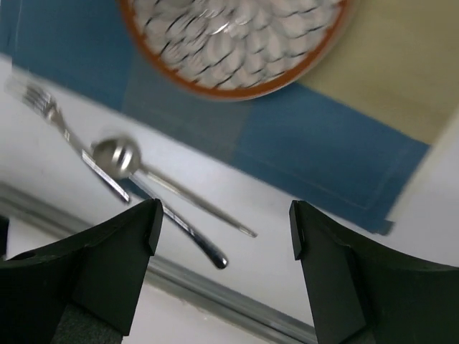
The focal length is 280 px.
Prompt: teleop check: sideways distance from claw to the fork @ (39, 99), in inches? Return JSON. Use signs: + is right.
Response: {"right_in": -9.2}

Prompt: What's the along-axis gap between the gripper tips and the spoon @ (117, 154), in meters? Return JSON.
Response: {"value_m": 0.138}

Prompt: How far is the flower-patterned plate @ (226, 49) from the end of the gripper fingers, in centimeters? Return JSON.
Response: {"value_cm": 18.0}

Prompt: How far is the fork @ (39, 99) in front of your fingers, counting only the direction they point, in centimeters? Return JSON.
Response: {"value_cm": 19.9}

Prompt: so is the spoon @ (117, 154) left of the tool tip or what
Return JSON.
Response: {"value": true}

